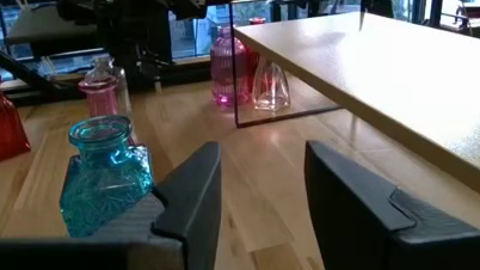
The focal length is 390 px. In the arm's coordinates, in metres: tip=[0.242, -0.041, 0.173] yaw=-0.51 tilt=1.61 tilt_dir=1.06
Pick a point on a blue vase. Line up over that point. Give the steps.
Blue vase: at (108, 183)
Where the gripper would land: below the image
Gap right in the image ≈ -0.100 m
Gap up in the image ≈ 0.139 m
Image right, in the arm's axes = (cos(yaw), sin(yaw)) = (cos(-0.51), sin(-0.51)) = (0.873, -0.488)
Image up, in the arm's axes = (-sin(yaw), cos(yaw)) = (0.488, 0.873)
Move = gap right × image right + gap up × image up = -0.100 × (0.873, -0.488) + 0.139 × (0.488, 0.873) = (-0.019, 0.170) m
Goal = tip + move = (0.242, -0.041) + (-0.019, 0.170) = (0.223, 0.129) m
Distance to move = √((-0.019)² + 0.170²) = 0.171 m
Lined up before the move (within 0.02 m)? 0.171 ≥ 0.02, so no
